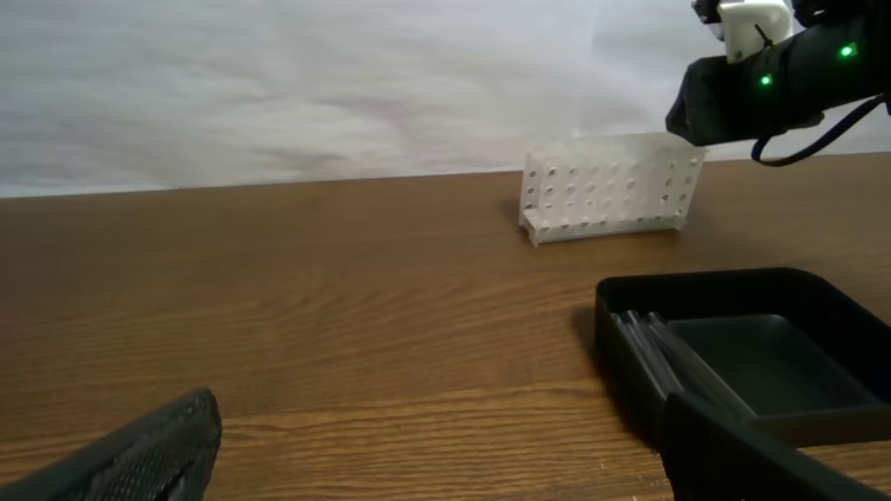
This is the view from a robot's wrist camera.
fingertips → the tray located at column 752, row 355	34.2 cm
the rack located at column 613, row 188 left/right of gripper	right
the rack located at column 613, row 188 forward separation from the gripper tips along the tool axis	38.7 cm
